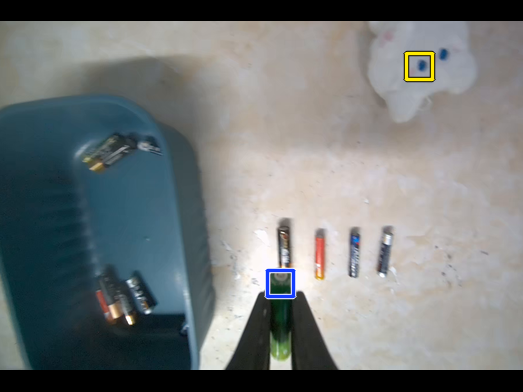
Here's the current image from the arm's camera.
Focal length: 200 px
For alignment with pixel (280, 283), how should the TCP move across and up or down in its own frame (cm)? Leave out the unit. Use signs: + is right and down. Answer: (-0.1, -2.2)
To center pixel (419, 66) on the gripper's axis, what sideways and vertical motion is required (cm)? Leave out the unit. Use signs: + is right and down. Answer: (10.5, -10.1)
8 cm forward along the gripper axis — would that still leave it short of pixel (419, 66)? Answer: yes
